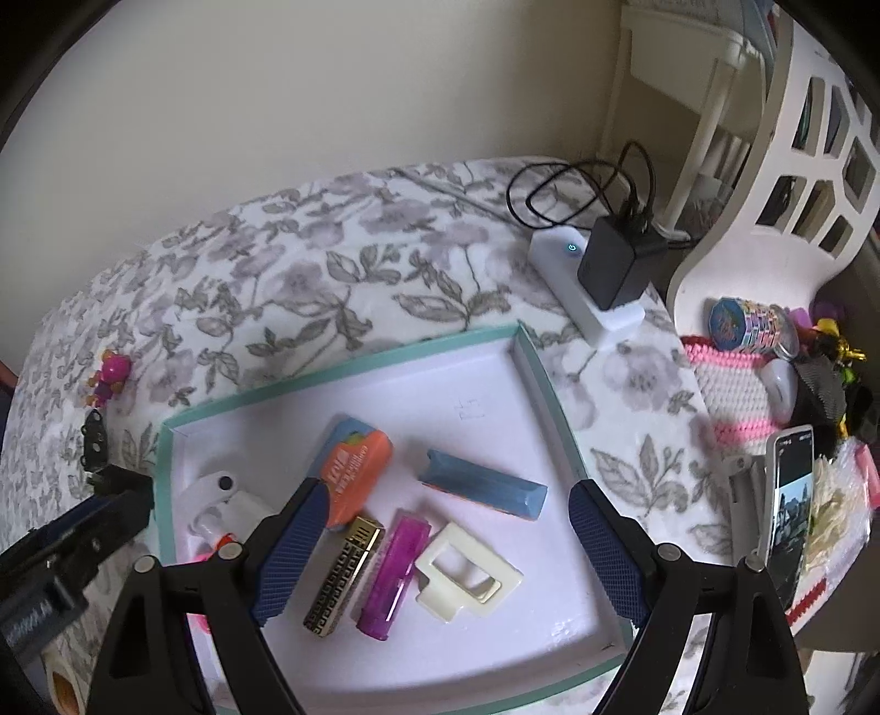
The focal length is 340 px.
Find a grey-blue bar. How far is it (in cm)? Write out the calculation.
Pixel: (484, 486)
Opposite edges: (426, 466), (543, 505)
Size in the image = sqrt((543 - 426)^2 + (505 - 466)^2) = 123 px
True size: about 6.5 cm
Distance = focal length * true size / size in the image = 340 * 6.5 / 123 = 18.0 cm
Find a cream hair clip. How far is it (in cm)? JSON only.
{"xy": [468, 577], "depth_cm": 18.2}
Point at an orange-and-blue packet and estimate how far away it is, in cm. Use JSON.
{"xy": [355, 476], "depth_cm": 19.0}
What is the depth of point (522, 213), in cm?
32.7
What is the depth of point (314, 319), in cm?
27.2
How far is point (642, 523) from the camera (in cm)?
19.1
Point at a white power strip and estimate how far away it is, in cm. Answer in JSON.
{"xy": [566, 277], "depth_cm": 25.1}
